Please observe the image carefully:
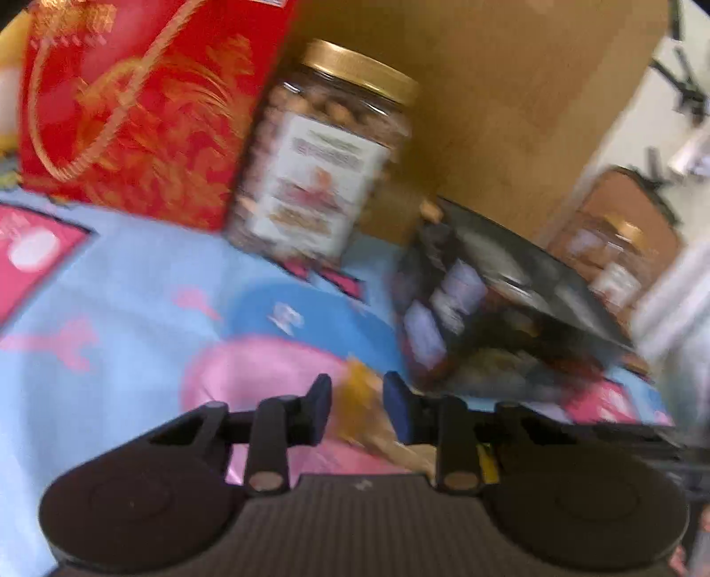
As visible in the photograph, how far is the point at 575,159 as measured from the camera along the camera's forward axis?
0.330 metres

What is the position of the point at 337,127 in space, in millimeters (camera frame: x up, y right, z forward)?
(106, -16, 177)

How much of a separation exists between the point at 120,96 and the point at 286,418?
21.3 cm

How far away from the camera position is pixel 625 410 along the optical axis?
1.018 feet

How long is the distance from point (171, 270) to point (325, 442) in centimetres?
13.6

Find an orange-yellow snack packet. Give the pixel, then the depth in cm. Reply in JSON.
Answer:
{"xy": [362, 402], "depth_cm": 15.8}

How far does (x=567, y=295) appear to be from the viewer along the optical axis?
9.04 inches

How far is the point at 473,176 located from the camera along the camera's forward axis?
35.1cm

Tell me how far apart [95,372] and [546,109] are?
1.491ft

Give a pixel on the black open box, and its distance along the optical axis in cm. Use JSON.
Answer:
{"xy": [493, 311], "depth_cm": 15.8}

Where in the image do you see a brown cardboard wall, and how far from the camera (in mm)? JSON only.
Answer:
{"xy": [510, 89], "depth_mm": 273}

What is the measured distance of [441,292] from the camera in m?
0.194

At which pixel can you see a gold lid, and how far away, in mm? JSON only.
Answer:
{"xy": [361, 72], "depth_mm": 160}

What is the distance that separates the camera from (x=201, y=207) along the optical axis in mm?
207

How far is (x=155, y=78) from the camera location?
0.133 metres

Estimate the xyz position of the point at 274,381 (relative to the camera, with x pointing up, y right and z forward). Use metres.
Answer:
(-0.039, -0.045, 0.161)

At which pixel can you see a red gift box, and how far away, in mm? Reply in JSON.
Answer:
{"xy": [133, 102], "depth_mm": 139}

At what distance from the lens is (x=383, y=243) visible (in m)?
0.325

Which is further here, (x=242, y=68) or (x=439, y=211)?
(x=439, y=211)

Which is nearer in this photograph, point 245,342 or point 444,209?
point 245,342

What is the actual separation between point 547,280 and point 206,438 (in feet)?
0.813

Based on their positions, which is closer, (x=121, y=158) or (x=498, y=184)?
(x=121, y=158)
